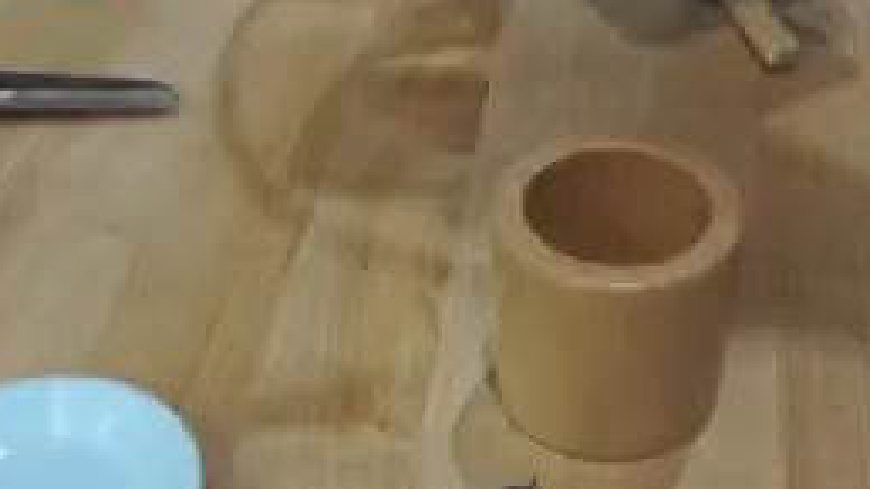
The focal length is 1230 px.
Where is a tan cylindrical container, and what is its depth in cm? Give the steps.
Pixel: (618, 220)
Opposite edges: (617, 143), (617, 456)
Size in the image = 456 - 143 = 313 px
Physical size ≈ 7.6 cm
Depth = focal length * physical size / size in the image = 1230 * 7.6 / 313 = 29.9 cm
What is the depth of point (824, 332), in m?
0.335
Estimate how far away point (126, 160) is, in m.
0.382
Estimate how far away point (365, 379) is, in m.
0.321
